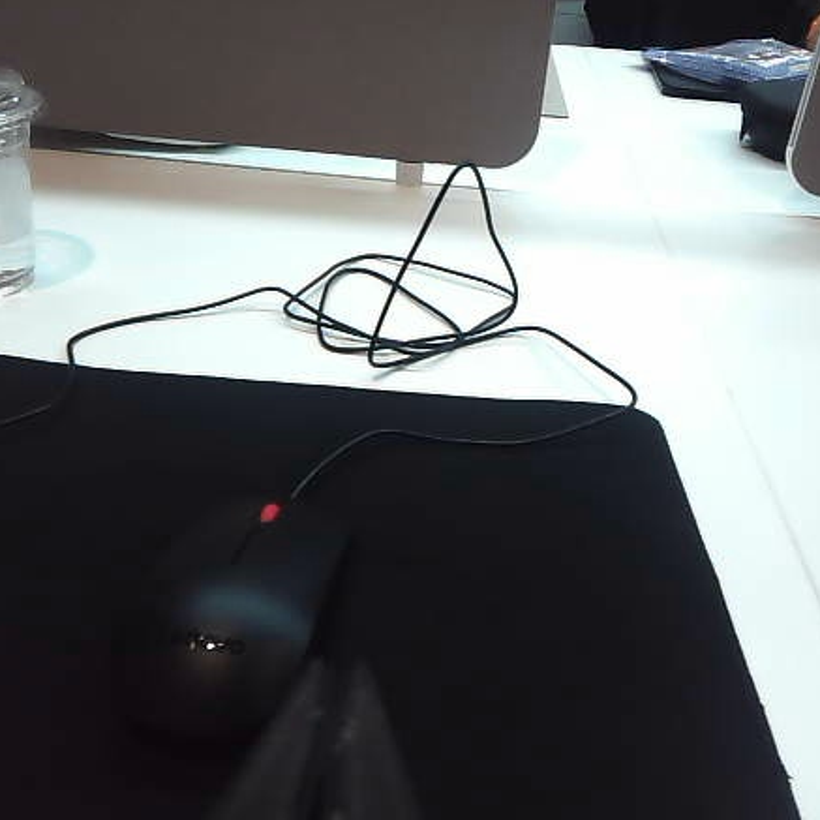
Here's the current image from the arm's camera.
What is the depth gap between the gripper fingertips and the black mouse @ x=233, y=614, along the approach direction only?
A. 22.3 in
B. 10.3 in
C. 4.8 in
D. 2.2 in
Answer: C
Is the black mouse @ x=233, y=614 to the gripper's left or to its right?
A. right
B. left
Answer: B
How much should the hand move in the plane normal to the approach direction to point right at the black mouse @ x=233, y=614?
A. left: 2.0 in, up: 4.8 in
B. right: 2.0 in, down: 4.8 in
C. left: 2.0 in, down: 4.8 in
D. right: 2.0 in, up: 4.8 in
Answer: C
